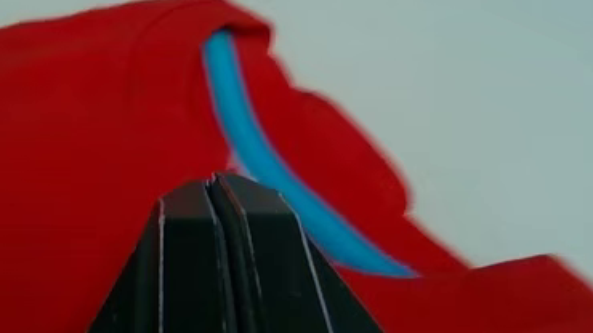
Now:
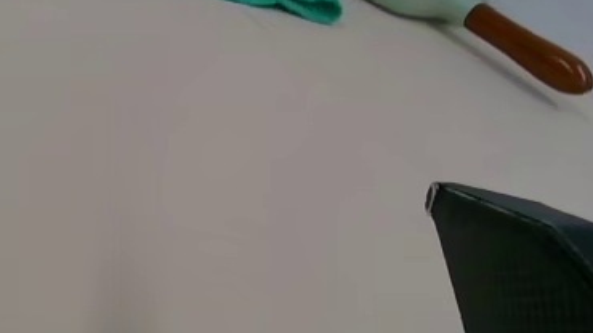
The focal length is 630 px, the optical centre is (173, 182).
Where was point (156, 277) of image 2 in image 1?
hidden
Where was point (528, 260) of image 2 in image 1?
on the gripper
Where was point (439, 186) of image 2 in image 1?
on the gripper
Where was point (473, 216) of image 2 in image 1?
on the gripper
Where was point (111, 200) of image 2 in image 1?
hidden
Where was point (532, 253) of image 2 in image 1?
on the gripper
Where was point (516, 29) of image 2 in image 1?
out of view
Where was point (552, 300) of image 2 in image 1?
on the gripper
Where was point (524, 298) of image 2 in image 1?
on the gripper
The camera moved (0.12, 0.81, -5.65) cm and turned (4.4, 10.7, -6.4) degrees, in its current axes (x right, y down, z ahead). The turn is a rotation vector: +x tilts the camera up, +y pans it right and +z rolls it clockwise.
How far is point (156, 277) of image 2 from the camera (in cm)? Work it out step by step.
Same point in image 1: hidden, so can't triangulate
Depth ~ 19.7 cm
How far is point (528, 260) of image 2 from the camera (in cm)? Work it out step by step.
Same point in image 1: it moves with the camera, so can't triangulate
Depth ~ 7.4 cm
